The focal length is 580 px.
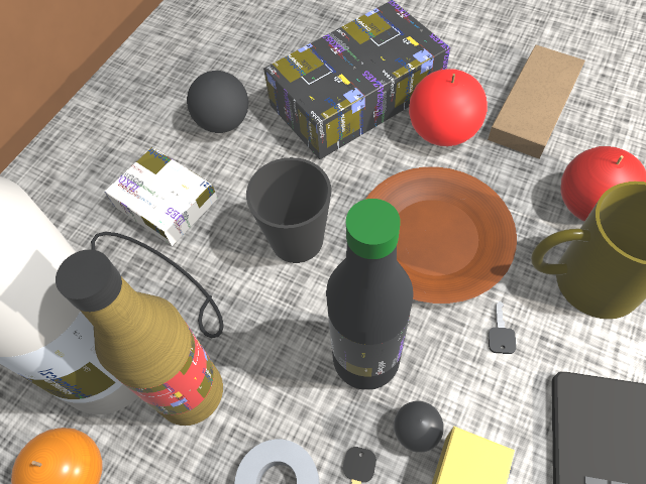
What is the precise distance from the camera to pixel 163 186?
1.942 feet

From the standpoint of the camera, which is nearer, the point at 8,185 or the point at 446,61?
the point at 8,185

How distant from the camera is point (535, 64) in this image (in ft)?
2.16

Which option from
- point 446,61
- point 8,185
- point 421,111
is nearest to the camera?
point 8,185

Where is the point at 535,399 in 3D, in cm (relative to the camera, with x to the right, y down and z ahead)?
(18.1, 13.4, 49.6)

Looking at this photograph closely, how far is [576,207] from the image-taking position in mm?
548

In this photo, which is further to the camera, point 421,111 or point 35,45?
point 35,45

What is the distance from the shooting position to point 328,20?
74.4 cm

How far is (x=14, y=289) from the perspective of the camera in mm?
325

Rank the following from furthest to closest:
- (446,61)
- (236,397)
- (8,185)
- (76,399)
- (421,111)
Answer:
1. (446,61)
2. (421,111)
3. (236,397)
4. (76,399)
5. (8,185)

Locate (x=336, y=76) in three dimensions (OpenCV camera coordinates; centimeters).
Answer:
(1.4, -17.5, 61.4)

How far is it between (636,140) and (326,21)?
1.285ft

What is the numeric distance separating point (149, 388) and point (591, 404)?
1.152 ft

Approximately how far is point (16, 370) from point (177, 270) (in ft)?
0.64

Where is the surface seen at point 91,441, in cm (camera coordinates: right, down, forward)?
(-18.4, 15.8, 46.3)

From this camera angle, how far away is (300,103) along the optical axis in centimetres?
59.7

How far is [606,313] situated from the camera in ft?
1.70

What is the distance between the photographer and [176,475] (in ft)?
1.57

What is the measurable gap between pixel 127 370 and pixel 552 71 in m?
0.55

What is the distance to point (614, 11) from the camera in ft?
2.38

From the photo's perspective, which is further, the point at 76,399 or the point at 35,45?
the point at 35,45

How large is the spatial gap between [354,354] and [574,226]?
0.941 ft

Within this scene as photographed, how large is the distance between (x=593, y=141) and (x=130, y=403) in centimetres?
53.6
